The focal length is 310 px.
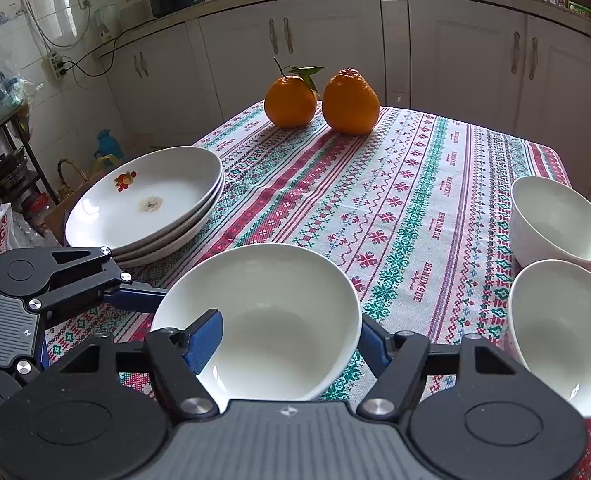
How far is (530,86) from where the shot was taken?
66.2 centimetres

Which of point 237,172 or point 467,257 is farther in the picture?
point 237,172

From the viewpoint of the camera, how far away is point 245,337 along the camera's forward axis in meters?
0.17

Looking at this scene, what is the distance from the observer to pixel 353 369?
0.18m

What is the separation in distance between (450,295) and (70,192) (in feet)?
4.82

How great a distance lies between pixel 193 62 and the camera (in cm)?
116.7

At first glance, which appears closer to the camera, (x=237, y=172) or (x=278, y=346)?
(x=278, y=346)

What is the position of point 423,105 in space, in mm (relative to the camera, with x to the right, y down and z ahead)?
(437, -459, 910)

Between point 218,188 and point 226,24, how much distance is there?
1.09 m

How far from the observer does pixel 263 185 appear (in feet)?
1.13

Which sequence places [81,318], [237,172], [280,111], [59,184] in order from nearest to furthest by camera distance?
[81,318], [237,172], [280,111], [59,184]

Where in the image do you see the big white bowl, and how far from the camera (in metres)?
(257, 317), 0.175 metres

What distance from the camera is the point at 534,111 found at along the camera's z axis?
70.6 cm

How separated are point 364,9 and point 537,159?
2.501ft

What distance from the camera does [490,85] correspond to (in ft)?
2.43

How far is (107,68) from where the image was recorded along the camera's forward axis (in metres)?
1.36

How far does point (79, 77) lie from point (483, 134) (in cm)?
192.4

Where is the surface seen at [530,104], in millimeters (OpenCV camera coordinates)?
(755, -439, 701)
